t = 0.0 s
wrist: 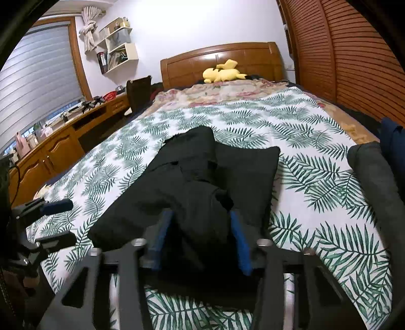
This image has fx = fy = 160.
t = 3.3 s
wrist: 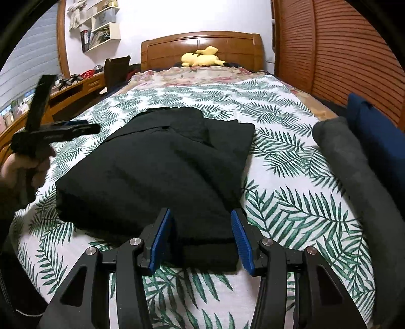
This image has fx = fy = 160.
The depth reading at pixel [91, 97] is 4.2 ft.
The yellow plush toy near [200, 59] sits 4.4 ft from the camera.
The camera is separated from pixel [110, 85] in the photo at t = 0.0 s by 5.8 ft.
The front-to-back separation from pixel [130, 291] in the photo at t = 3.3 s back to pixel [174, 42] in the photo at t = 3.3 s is 4.3 ft.
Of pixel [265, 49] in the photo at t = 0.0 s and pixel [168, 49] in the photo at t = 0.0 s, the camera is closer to pixel [265, 49] in the photo at t = 0.0 s.
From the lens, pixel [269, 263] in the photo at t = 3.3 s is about 0.2 ft away.
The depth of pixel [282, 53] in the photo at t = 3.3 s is 3.4 ft.
